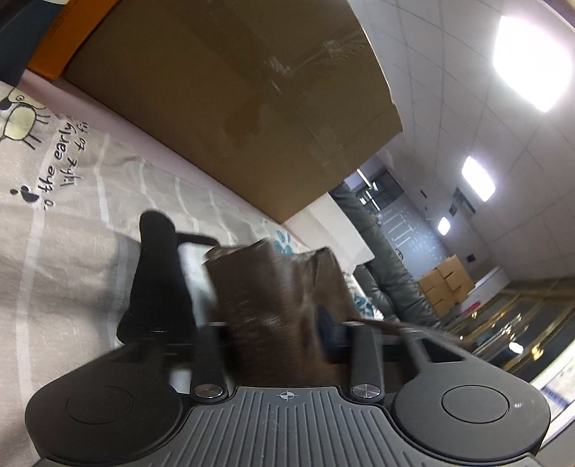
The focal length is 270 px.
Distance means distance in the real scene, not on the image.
Straight-line distance, point column 233, row 31 to point column 166, row 360: 10.7 inches.
How much farther point column 178, row 154 is than point column 233, row 31 from the camera: 4.0 inches.
Straight-line distance, point column 178, row 154 to point column 335, row 219: 13.8 inches.
Seen from the camera, point column 399, row 163 lies further off than point column 335, row 219 by about 167.9 inches.
